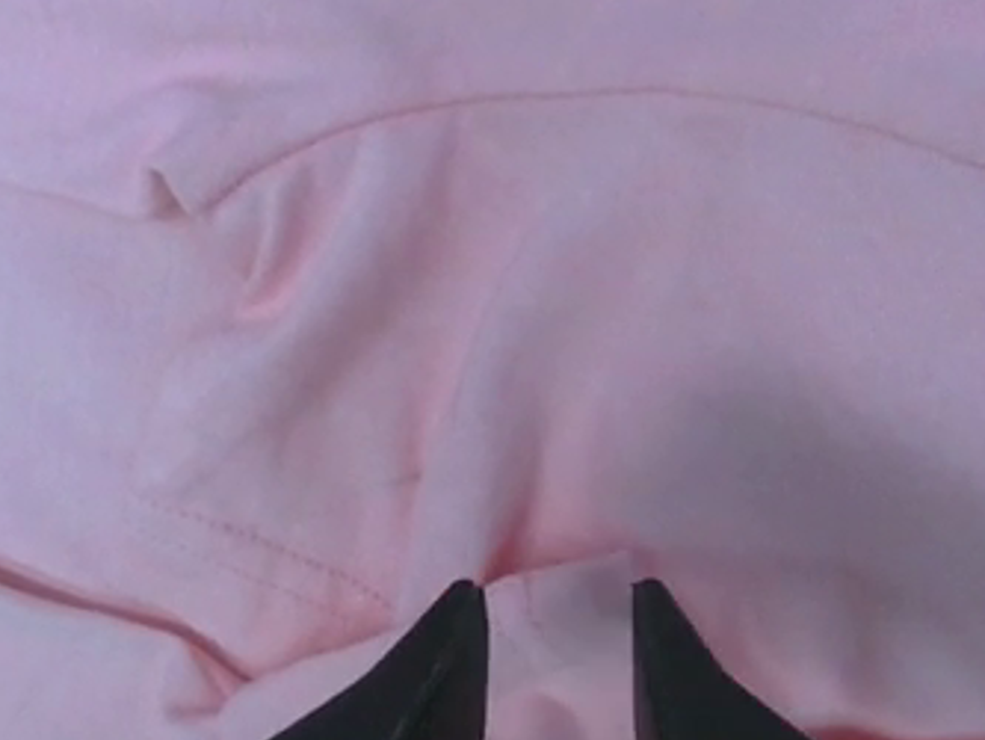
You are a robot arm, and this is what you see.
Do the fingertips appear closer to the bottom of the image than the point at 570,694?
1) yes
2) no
2)
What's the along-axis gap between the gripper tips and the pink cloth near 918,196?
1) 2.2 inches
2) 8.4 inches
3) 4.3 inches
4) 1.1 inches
4)
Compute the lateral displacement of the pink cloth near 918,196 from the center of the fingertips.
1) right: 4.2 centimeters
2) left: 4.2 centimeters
1)
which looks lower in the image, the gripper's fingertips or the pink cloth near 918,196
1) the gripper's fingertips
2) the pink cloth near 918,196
1)
